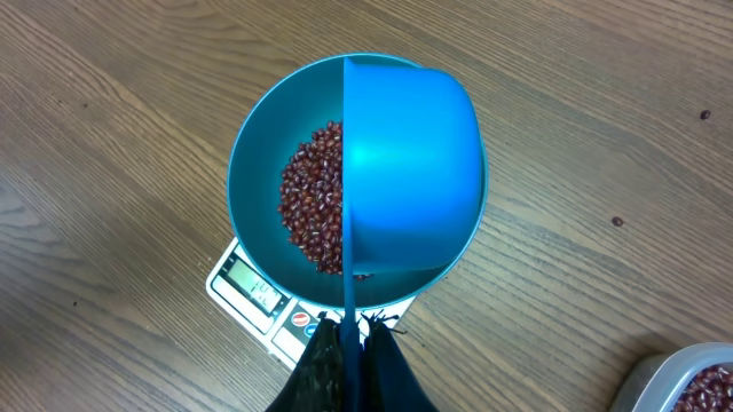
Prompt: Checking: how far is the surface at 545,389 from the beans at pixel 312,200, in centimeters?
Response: 23.3 cm

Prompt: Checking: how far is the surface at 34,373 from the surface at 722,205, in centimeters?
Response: 62.2 cm

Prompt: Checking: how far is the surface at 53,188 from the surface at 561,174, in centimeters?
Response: 50.1 cm

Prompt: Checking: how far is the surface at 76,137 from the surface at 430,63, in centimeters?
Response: 37.9 cm

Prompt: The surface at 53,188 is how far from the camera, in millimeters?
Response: 386 mm

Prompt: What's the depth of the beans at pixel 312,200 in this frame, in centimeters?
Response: 28.1 cm

